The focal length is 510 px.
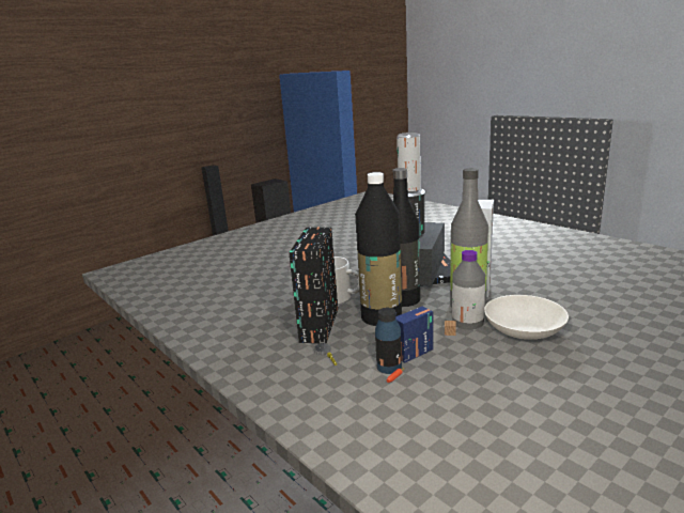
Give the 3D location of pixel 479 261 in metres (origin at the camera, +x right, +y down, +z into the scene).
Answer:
(0.283, 0.010, 1.051)

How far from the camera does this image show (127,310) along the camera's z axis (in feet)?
4.000

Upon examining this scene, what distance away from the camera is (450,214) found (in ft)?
5.782

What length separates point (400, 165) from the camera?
119.2cm

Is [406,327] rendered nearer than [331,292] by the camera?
Yes

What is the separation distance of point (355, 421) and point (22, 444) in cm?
198.8

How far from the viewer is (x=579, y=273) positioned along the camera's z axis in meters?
1.242

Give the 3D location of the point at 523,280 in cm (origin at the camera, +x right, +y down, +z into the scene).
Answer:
(43.4, 5.8, 122.4)

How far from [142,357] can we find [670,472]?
2565 mm

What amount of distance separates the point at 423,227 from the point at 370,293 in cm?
28.5

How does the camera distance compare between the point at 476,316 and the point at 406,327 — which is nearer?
the point at 406,327

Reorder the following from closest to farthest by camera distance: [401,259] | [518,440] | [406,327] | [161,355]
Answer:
1. [518,440]
2. [406,327]
3. [401,259]
4. [161,355]

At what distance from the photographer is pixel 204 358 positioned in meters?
0.993

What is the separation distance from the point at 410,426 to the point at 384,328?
173 millimetres

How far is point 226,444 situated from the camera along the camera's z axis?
2057 millimetres

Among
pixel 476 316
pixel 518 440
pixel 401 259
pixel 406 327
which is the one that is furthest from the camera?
pixel 401 259

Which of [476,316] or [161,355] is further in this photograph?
[161,355]

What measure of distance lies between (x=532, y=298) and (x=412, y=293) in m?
0.251

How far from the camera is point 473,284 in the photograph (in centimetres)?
99.1

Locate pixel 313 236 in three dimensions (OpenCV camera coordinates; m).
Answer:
(-0.057, -0.040, 1.026)

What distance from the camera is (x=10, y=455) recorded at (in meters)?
2.079

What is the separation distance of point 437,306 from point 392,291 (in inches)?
5.76

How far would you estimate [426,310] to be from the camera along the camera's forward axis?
0.939 meters
